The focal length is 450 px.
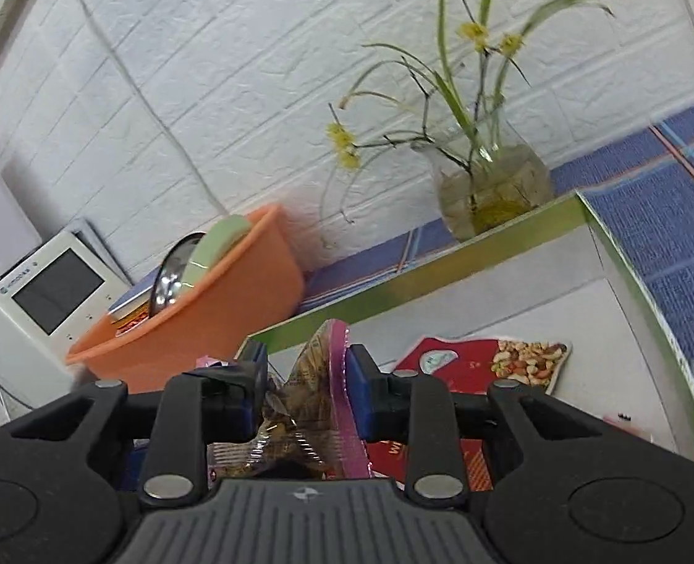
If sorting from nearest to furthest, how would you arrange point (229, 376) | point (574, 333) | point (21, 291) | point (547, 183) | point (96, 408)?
point (96, 408)
point (229, 376)
point (574, 333)
point (547, 183)
point (21, 291)

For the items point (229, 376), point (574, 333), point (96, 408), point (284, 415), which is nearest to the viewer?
point (96, 408)

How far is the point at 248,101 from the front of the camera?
539mm

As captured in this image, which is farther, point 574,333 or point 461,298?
point 461,298

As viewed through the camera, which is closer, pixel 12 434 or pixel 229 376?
pixel 12 434

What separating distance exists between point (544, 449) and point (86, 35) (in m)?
0.74

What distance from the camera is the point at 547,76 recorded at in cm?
42.0

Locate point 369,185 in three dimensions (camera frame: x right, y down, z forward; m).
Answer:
(0.029, -0.118, 0.558)

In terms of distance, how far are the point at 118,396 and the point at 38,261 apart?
781 millimetres

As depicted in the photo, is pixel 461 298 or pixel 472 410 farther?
pixel 461 298

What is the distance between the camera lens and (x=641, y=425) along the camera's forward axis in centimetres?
18.3

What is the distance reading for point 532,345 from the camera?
27.2 centimetres

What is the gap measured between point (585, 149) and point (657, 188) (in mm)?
144

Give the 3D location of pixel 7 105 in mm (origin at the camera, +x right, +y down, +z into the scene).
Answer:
(-657, -331, 666)

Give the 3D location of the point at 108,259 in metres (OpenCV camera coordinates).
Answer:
(-0.445, -0.036, 0.782)

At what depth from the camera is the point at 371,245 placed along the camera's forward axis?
1.988 ft

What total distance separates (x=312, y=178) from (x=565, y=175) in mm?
309

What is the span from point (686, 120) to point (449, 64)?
0.27 metres

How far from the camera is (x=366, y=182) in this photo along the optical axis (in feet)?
1.83

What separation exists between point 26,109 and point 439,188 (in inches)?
29.50

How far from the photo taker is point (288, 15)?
1.508 ft

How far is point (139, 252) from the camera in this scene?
29.95 inches

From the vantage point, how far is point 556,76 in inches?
16.36
